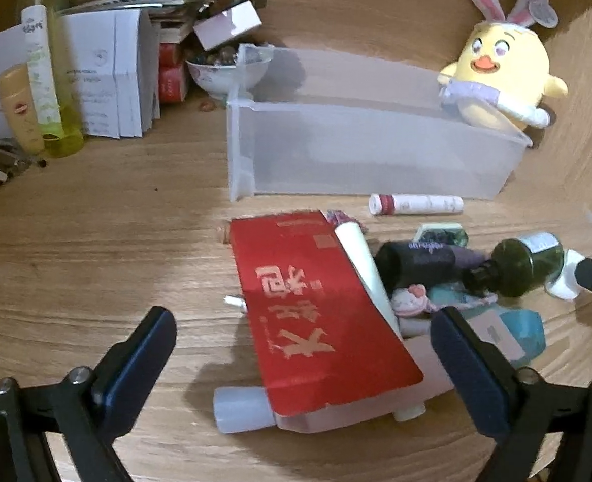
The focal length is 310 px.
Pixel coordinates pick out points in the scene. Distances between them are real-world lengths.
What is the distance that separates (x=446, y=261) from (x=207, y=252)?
14.4 cm

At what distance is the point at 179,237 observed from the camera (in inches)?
7.71

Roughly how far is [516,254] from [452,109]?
23.5 centimetres

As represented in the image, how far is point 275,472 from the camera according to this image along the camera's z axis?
0.360 ft

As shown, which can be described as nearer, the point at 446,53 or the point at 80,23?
the point at 80,23

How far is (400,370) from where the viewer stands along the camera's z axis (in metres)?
0.100

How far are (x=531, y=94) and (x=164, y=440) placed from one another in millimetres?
499

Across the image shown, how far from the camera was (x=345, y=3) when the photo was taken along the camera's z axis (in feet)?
1.091

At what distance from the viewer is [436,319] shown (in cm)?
10.3

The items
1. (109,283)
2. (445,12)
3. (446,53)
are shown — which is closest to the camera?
(109,283)

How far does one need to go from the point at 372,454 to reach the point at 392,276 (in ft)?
0.306

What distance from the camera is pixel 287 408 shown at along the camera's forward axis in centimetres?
8.6

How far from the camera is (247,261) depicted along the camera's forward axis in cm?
15.0

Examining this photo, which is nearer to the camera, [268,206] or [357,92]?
[268,206]

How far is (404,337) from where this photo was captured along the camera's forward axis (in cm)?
15.7

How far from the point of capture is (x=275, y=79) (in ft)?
0.993

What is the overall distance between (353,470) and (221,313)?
0.105 metres

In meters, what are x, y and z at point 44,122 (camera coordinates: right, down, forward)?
(-0.246, -0.110, 0.213)

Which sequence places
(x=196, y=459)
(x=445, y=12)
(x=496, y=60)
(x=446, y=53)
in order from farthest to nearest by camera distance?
(x=446, y=53)
(x=445, y=12)
(x=496, y=60)
(x=196, y=459)

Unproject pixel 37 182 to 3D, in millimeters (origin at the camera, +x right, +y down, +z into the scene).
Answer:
(-246, -50, 216)

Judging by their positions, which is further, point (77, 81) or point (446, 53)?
point (446, 53)

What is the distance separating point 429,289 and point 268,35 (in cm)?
37.8

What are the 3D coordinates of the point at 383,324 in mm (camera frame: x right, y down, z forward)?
(35, 34, 121)
